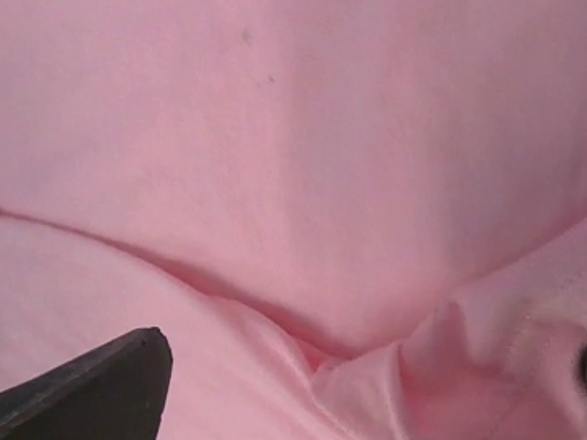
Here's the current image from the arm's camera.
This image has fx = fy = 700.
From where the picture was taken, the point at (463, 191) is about 16 cm away.
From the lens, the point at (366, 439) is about 19 cm away.
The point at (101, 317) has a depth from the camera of 30 cm.
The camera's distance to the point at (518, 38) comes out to 14 cm.
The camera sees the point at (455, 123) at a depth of 15 cm.
